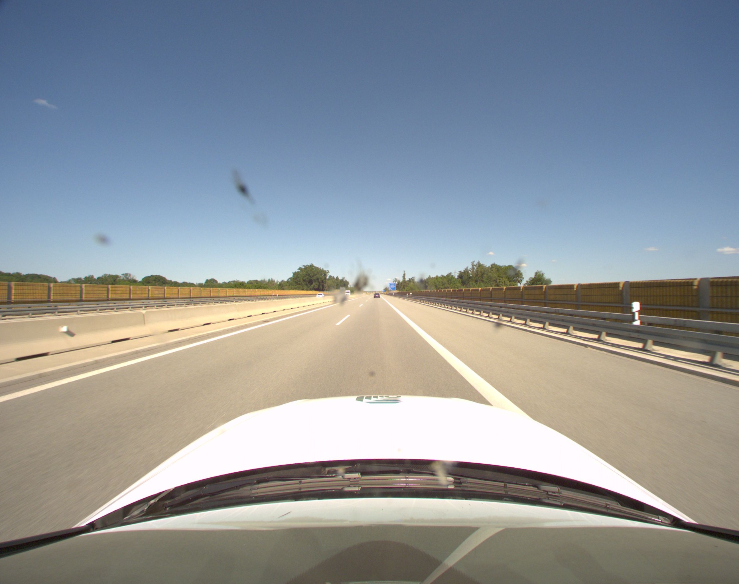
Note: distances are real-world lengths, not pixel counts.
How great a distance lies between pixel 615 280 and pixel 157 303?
3324 cm

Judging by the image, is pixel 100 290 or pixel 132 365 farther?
pixel 100 290

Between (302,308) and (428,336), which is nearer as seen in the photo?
(428,336)

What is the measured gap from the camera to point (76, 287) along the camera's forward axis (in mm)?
20461

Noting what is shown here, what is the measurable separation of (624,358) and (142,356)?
11.4 metres

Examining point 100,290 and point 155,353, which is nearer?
point 155,353

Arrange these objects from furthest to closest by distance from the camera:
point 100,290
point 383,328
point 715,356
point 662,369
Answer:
point 100,290
point 383,328
point 715,356
point 662,369

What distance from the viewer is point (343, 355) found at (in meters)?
6.71

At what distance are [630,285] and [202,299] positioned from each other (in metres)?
37.9

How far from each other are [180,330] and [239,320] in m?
3.64

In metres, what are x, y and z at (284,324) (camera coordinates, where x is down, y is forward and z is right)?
(1.66, 13.71, -4.45)

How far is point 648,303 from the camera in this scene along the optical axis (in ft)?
25.8

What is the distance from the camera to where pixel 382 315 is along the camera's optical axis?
18.5 metres

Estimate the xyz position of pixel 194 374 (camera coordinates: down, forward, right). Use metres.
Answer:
(1.56, 5.21, -3.39)

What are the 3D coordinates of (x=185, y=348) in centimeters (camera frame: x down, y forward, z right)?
(163, 795, -543)

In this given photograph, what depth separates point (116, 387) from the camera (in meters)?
4.64

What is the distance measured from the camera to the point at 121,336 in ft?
26.4

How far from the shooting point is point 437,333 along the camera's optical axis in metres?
10.2

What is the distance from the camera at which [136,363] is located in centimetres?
623

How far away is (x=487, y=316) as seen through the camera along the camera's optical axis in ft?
52.1

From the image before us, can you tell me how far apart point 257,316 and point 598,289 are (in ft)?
53.7

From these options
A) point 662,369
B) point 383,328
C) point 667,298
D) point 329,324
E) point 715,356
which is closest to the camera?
point 662,369

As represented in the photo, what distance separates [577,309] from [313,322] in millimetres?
11322
